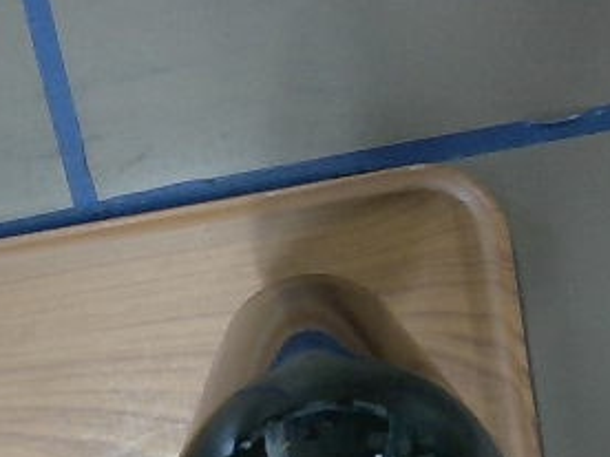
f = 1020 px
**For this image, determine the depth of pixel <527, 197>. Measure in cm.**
41.1

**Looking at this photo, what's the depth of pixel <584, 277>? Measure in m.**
0.414

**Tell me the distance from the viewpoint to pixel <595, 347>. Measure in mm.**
418

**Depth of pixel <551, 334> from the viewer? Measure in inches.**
16.4

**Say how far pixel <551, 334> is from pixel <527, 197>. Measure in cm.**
5.7

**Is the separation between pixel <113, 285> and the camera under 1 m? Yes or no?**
Yes.

